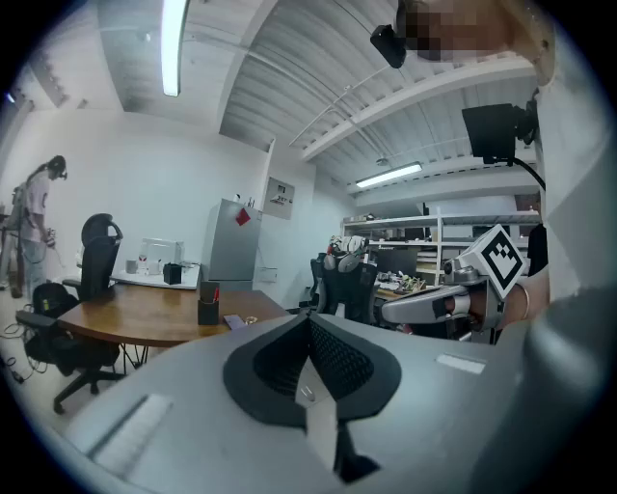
So how much further back is the surface at (362, 169) than the surface at (238, 186), then?
Roughly 2.8 ft farther from the camera.
how much farther is the surface at (336, 229) compared to the surface at (277, 217)
3.7 ft, approximately.
Out of the surface at (330, 266) and the surface at (321, 211), which one is the farther away?
That would be the surface at (321, 211).
Estimate the true distance between the surface at (372, 298) and the surface at (336, 229).
~7.7 ft
In the actual world, the surface at (277, 217) is how far from the surface at (330, 266)?
Close to 4.7 ft.
Can you tell how far the surface at (372, 298) is from the camera?
It's roughly 3.9 ft from the lens.
